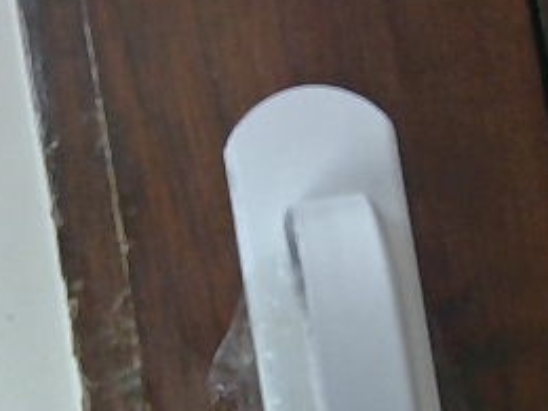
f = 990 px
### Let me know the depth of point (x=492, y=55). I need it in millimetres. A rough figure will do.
About 184 mm.

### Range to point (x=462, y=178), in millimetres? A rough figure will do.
About 181 mm.

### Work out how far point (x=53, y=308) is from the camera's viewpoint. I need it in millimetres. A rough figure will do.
About 184 mm.

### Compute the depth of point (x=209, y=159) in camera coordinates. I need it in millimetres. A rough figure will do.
About 182 mm.

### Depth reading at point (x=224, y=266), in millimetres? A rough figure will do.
About 180 mm.

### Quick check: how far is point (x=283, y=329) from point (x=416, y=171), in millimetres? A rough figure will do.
About 40 mm.

